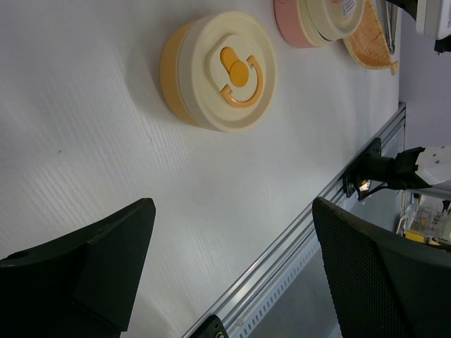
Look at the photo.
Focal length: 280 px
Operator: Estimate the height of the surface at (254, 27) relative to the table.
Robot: about 0.066 m
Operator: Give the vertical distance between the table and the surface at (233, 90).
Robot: about 0.064 m
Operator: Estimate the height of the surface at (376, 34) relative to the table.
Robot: about 0.030 m
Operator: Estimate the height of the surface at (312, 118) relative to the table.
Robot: about 0.000 m
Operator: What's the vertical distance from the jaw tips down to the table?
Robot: about 0.167 m
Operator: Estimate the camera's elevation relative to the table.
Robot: about 0.268 m
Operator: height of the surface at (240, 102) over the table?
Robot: about 0.065 m
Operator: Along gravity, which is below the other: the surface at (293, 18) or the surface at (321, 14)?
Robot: the surface at (293, 18)
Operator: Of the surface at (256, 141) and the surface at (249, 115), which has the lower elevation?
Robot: the surface at (256, 141)
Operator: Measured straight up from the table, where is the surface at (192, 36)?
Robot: about 0.055 m
